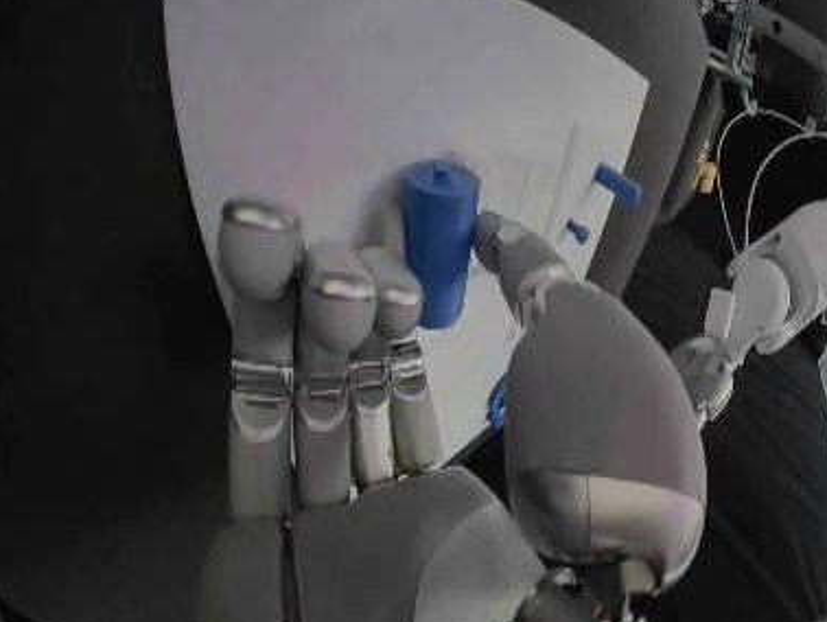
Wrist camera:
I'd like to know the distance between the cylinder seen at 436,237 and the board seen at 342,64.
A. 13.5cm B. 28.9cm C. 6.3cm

C

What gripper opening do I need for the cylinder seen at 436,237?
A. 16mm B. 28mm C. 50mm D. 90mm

B

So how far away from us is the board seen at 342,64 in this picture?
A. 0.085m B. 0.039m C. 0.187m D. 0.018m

A

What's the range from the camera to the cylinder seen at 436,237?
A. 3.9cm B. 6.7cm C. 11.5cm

C

